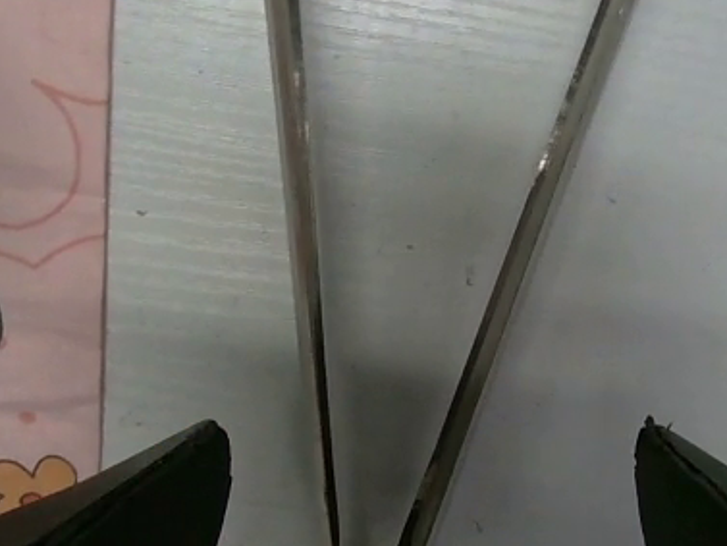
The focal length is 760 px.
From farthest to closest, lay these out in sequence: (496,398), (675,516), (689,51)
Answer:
(496,398), (689,51), (675,516)

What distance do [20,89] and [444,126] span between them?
0.286 feet

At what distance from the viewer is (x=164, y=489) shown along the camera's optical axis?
0.389 ft

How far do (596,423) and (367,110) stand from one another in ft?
0.302

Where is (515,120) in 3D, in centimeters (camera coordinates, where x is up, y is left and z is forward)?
(3.3, -3.3, 16.4)

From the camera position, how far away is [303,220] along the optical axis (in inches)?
6.78

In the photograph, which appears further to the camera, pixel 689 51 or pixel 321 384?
pixel 321 384

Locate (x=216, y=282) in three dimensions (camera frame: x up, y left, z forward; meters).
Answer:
(-0.003, 0.032, 0.177)

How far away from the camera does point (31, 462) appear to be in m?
0.189

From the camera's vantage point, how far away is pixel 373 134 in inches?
6.56

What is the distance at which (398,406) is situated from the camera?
18.2 centimetres

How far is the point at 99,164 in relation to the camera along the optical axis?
17.2 centimetres

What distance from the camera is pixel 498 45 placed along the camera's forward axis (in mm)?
161

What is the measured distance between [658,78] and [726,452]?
0.094 meters

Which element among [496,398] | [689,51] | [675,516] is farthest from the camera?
[496,398]

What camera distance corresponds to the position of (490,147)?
16.6 cm

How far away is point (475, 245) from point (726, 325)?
64 mm

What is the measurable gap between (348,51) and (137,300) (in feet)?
0.237

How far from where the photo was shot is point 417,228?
171mm

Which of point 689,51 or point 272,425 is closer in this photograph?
point 689,51

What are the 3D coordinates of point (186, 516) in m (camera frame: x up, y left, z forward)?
(-0.041, 0.029, 0.127)

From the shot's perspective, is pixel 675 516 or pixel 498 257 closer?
pixel 675 516

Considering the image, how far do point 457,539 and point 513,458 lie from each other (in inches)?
1.07
